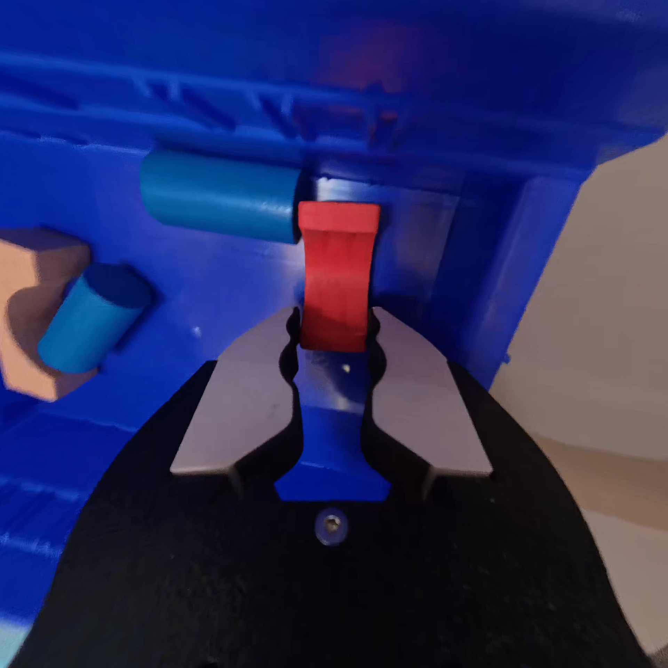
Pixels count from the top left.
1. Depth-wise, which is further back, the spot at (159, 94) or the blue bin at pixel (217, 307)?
The blue bin at pixel (217, 307)
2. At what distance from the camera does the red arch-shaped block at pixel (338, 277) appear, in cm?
12.7 cm
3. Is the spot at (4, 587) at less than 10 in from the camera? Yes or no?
Yes
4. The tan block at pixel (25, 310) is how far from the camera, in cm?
15.1 cm
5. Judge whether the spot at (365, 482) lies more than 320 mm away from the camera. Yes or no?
No
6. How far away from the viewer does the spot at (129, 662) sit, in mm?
36 mm
